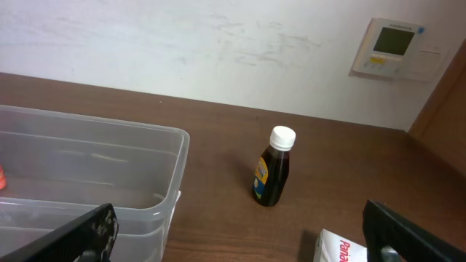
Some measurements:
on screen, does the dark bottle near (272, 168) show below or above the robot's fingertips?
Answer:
The dark bottle near (272, 168) appears above the robot's fingertips in the image.
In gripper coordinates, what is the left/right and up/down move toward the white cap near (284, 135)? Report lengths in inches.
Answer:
To center the white cap near (284, 135) on the tool axis, the gripper moves 2.6 in to the right and 2.2 in down.
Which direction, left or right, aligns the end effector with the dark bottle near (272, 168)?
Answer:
Going by the photo, right.
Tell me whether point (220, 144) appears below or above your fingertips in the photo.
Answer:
In the photo, point (220, 144) is above the fingertips.
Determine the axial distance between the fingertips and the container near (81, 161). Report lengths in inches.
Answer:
Around 7.1 in forward.
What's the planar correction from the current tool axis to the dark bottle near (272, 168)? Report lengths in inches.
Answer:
Shift 2.1 in to the right and 4.0 in down.
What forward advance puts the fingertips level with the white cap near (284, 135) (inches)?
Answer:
Estimated 7.6 in.
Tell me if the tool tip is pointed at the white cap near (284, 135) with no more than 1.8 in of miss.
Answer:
no
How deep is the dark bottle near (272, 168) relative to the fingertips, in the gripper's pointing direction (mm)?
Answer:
I'd say 189 mm.
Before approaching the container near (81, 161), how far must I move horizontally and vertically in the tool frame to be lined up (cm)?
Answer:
The in-plane displacement from the gripper axis to the container near (81, 161) amounts to 18.9 cm to the left and 8.7 cm down.
